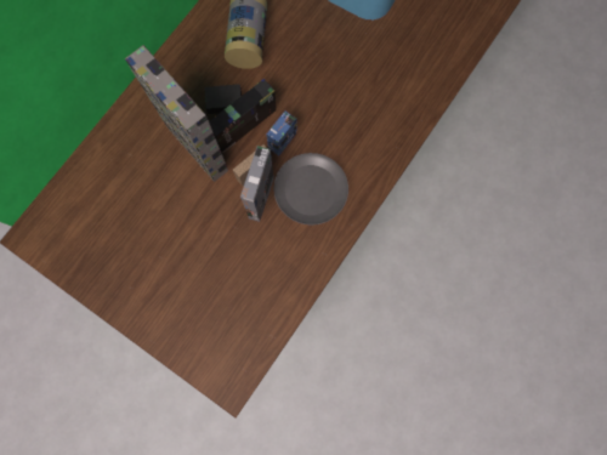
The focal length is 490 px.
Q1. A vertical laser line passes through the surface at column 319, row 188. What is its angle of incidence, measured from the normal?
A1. 0°

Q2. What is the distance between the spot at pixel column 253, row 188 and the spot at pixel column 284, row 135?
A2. 15.9 cm

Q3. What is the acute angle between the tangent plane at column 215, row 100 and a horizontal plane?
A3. 0°

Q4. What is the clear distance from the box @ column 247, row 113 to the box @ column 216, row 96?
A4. 1.1 cm

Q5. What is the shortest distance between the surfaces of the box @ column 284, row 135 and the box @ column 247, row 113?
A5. 3.6 cm

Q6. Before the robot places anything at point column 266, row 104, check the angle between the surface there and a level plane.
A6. 89°

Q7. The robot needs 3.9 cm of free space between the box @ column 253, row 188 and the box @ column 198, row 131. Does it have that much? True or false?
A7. True

